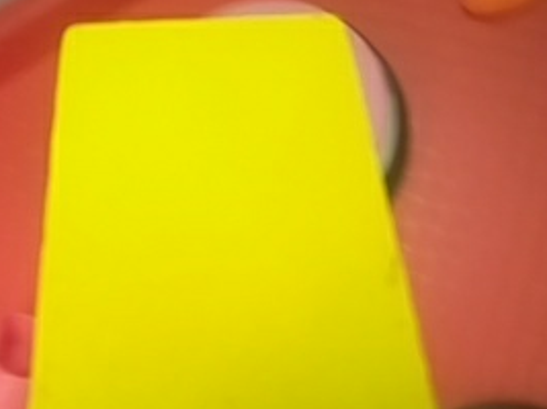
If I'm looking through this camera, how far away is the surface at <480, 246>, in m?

That's 0.226 metres.

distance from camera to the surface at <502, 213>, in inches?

Its depth is about 8.9 inches.

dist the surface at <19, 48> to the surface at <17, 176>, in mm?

Close to 48 millimetres.

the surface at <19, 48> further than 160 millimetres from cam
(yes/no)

Yes.

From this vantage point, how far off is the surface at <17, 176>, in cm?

Looks like 24.6 centimetres.

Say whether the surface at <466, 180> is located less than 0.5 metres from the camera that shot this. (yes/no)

Yes.

